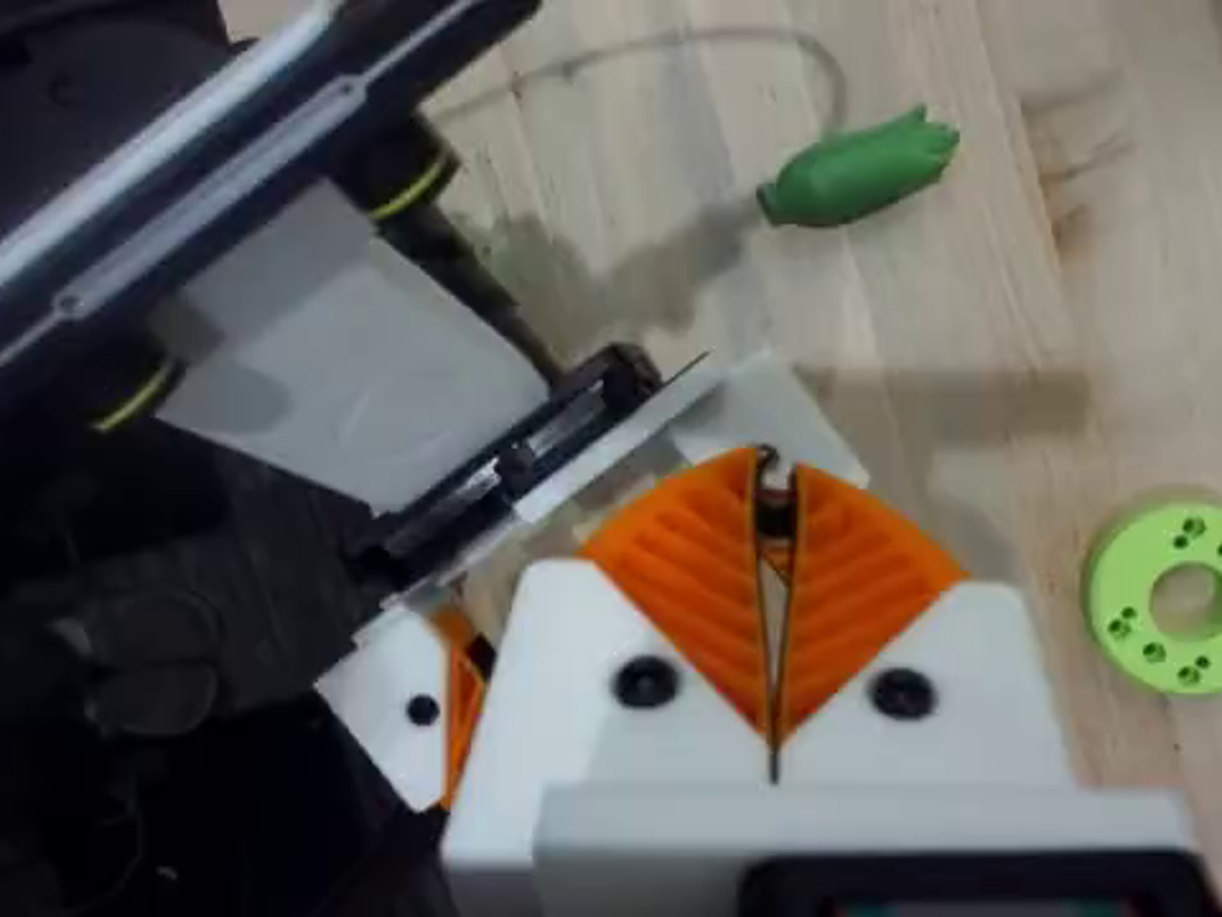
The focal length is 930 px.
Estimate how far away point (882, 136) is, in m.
0.41
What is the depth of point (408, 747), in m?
0.28
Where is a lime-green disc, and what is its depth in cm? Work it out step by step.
Pixel: (1185, 661)
Opposite edges: (1186, 503), (1186, 694)
Apparent size = 694 - 503 = 191 px
Actual size ≈ 8.9 cm
Depth = focal length · actual size / apparent size = 930 · 8.9 / 191 = 43.3 cm
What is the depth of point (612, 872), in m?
0.11
